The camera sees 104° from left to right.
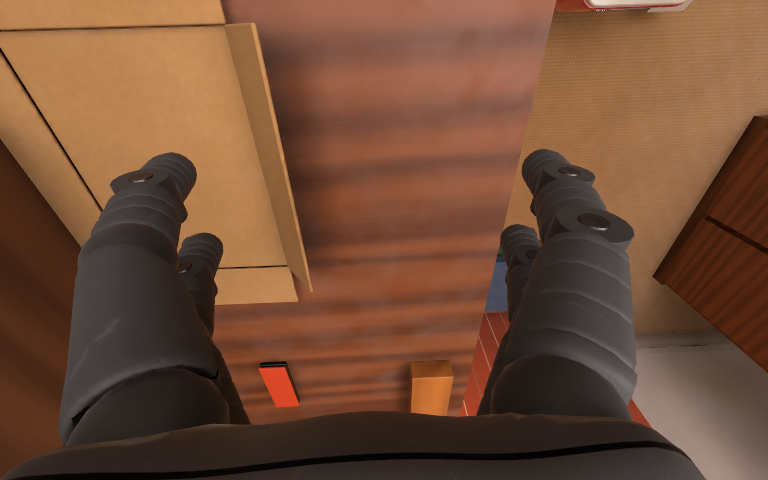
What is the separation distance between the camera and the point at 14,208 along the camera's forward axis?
0.767ft

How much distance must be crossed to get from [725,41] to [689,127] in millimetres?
266

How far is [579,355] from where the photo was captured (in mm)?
46

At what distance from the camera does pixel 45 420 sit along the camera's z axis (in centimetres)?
24.8

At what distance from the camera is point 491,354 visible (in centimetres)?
139.1

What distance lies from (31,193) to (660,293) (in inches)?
88.08

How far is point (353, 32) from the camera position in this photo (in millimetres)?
202

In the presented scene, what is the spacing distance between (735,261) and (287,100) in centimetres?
171.2

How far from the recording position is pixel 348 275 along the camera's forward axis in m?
0.324

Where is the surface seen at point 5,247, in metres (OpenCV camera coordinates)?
(-0.283, 0.006, 0.227)

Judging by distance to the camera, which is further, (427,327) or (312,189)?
(427,327)

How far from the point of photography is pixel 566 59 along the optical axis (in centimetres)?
97.1

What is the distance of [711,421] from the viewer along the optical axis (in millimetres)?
1426

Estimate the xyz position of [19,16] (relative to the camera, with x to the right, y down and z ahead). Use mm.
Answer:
(-223, -137, 186)

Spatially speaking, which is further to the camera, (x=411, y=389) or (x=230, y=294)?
(x=411, y=389)

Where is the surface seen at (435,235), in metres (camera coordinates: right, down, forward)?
(0.051, -0.004, 0.298)

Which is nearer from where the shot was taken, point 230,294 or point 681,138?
point 230,294

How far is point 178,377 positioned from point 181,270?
86 millimetres

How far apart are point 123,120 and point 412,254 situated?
259mm

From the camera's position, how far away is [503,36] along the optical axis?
20.6 centimetres

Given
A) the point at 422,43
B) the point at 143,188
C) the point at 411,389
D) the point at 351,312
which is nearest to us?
the point at 143,188

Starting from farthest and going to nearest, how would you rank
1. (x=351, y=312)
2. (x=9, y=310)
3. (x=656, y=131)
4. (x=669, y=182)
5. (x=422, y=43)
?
1. (x=669, y=182)
2. (x=656, y=131)
3. (x=351, y=312)
4. (x=9, y=310)
5. (x=422, y=43)

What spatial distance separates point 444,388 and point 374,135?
0.343 m
